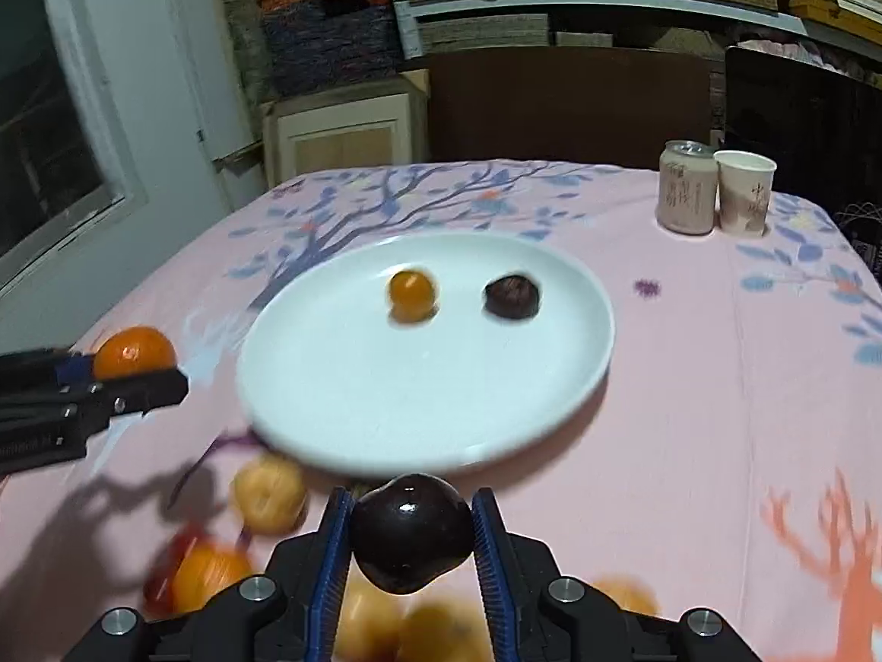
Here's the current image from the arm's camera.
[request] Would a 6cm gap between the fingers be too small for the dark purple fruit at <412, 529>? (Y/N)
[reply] N
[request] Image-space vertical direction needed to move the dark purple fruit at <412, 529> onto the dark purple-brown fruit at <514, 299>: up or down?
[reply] up
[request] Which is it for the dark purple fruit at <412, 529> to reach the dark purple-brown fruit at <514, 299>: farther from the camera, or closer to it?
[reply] farther
